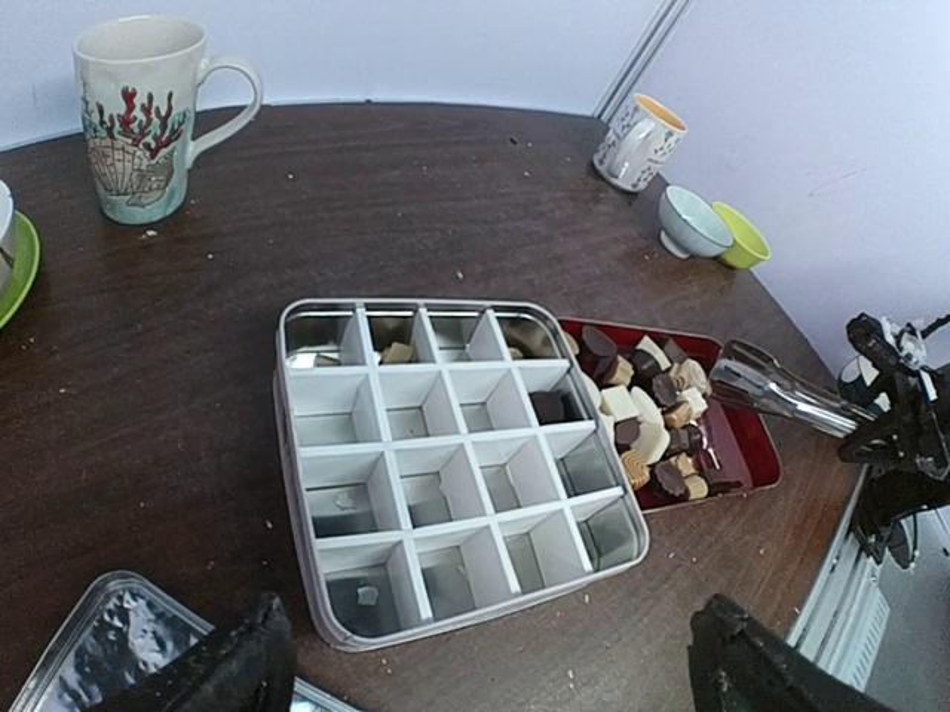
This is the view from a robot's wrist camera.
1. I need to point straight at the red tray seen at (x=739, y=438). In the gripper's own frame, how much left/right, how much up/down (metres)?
0.240 m to the right / 0.155 m down
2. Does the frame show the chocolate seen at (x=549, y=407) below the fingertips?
No
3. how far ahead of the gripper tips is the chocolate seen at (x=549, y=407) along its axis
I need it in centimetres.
About 22.4 cm
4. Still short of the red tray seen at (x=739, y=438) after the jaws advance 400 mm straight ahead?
No
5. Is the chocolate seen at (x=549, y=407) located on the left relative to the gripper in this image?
No
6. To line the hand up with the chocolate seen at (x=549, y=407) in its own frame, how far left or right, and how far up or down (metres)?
0.037 m to the right / 0.069 m down
